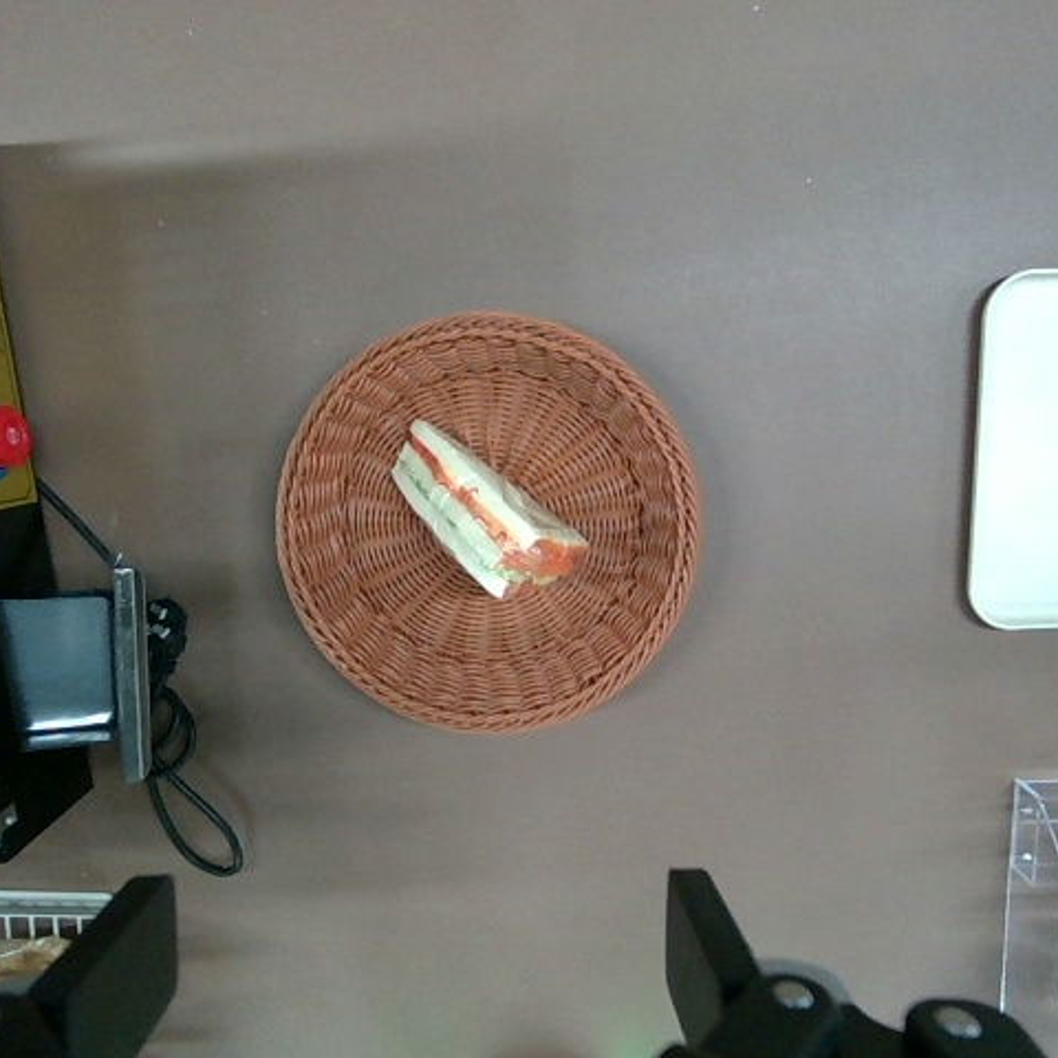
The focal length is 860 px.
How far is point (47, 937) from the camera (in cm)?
70.4
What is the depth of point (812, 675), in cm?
66.7
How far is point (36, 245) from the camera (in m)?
0.61
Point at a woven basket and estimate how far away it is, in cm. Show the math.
Location: (545, 406)
Opposite edges: (276, 522), (697, 522)
Span in the image = 697 - 276 = 421 px
Real span: about 29.0 cm
Depth = focal length * real span / span in the image = 860 * 29.0 / 421 = 59.2 cm
